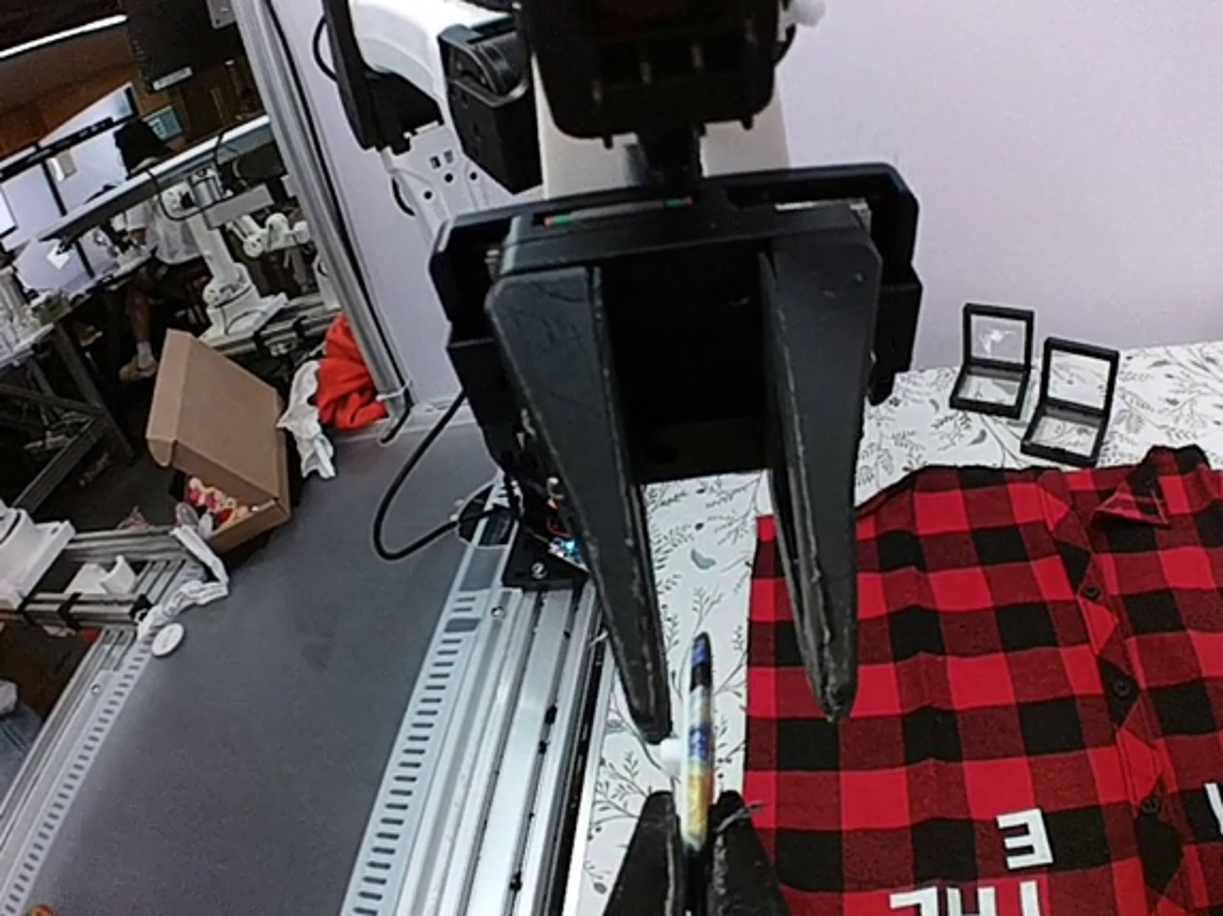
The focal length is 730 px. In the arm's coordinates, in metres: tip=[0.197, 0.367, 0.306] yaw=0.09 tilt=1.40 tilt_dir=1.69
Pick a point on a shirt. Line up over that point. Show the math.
Shirt: pixel (1098, 759)
Where the gripper would land: (696, 818)
Error right in the picture ~ 0.189 m
Error up in the picture ~ 0.133 m
Picture right, in the arm's axes = (cos(yaw), sin(yaw)) = (cos(0.09), sin(0.09)) = (0.996, 0.090)
Picture up, in the arm's axes = (-sin(yaw), cos(yaw)) = (-0.090, 0.996)
Move = error right * picture right + error up * picture up = 0.189 * (0.996, 0.090) + 0.133 * (-0.090, 0.996) = (0.176, 0.149) m
Target = tip + move = (0.197, 0.367) + (0.176, 0.149) = (0.373, 0.516) m
Distance to move = sqrt(0.176**2 + 0.149**2) = 0.231 m
Already lined up (within 0.02 m)? 0.231 >= 0.02, so no
